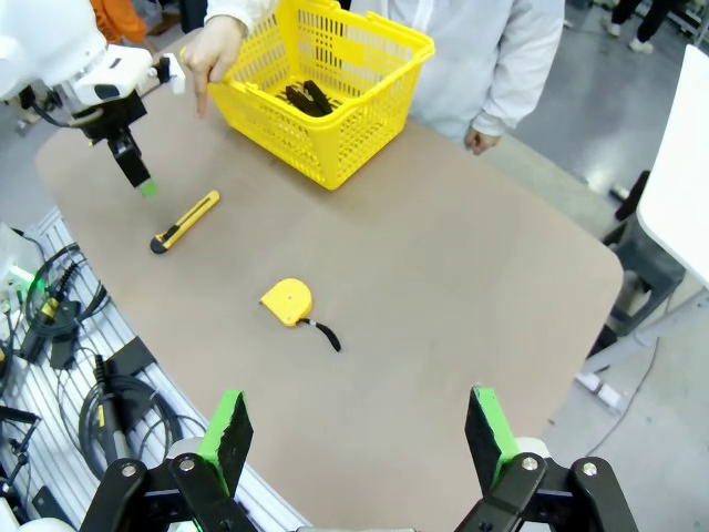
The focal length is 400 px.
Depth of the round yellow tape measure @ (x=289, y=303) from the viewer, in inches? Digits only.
20.9
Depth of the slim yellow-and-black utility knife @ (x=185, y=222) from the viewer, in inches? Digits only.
24.2
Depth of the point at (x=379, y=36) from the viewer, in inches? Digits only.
22.3
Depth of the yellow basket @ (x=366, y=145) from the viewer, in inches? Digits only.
23.6
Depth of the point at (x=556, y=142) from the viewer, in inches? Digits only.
73.8
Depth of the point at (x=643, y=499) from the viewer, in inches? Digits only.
44.2
